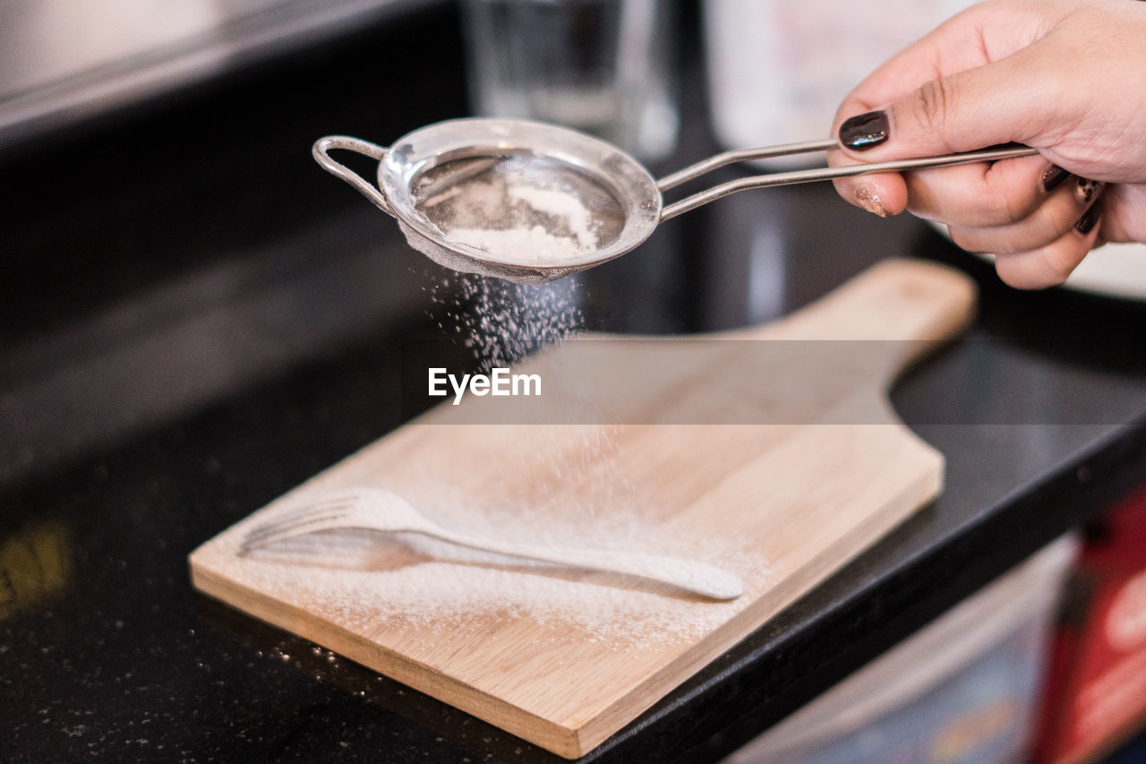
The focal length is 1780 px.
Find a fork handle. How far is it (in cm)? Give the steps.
Pixel: (618, 563)
Edges: (418, 531), (741, 584)
Apparent size = √((741 - 418)² + (584 - 531)²) = 327 px
Real size ≈ 9.7 cm
Depth = focal length · real size / apparent size = 1780 · 9.7 / 327 = 52.8 cm
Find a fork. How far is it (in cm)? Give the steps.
Pixel: (415, 522)
Edges: (257, 526), (738, 580)
Apparent size = √((738 - 257)² + (580 - 526)²) = 484 px
Real size ≈ 14.7 cm
Depth = focal length · real size / apparent size = 1780 · 14.7 / 484 = 54.1 cm
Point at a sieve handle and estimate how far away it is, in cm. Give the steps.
Pixel: (805, 174)
Edges: (657, 184), (1031, 150)
Apparent size = √((1031 - 657)² + (184 - 150)²) = 376 px
Real size ≈ 11.1 cm
Depth = focal length · real size / apparent size = 1780 · 11.1 / 376 = 52.5 cm
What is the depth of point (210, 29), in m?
0.69
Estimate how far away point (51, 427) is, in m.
0.62
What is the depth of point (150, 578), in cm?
55.4
